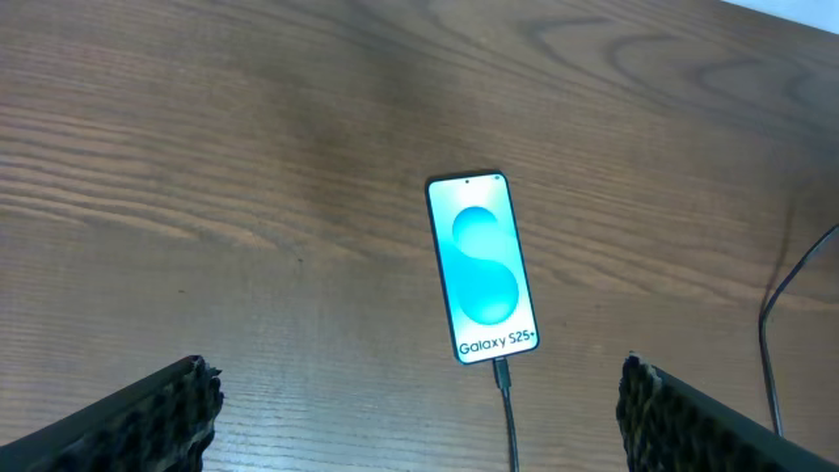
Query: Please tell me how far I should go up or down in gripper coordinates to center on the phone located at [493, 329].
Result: It's 6.1 in down.
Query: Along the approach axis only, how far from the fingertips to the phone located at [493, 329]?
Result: It's 8.5 in.
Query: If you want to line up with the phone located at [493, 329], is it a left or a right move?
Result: My answer: right.
